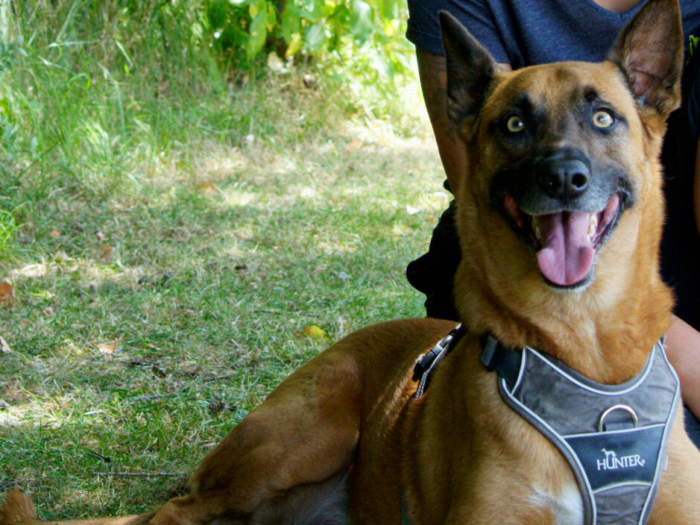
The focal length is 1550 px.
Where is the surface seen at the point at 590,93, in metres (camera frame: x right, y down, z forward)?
(0.43, -0.30, 2.73)

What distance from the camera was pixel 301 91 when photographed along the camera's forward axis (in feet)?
23.3

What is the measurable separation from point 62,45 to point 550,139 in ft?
12.6

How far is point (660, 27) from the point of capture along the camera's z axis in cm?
279

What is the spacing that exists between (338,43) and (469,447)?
183 inches

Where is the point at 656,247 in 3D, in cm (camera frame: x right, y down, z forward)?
(57, -3, 284)

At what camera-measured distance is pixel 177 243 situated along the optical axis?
521 cm

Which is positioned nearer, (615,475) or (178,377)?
(615,475)

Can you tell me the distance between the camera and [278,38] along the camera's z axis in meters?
7.04

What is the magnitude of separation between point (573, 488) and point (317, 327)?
6.04 feet

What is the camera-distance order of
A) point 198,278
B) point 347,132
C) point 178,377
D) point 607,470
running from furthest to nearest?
1. point 347,132
2. point 198,278
3. point 178,377
4. point 607,470

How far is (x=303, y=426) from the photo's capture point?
3.05m

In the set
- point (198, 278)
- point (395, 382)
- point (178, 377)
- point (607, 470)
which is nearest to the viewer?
point (607, 470)

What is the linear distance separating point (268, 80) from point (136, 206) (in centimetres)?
165

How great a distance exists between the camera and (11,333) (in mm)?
4329

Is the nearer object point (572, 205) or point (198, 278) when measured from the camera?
point (572, 205)

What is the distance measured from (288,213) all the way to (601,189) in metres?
2.97

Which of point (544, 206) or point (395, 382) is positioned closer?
point (544, 206)

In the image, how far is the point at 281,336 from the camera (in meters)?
4.28

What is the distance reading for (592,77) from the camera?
276cm

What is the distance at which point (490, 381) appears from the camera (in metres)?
2.66

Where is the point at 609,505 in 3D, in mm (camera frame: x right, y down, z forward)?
(424, 397, 2532)

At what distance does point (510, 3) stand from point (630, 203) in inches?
26.8
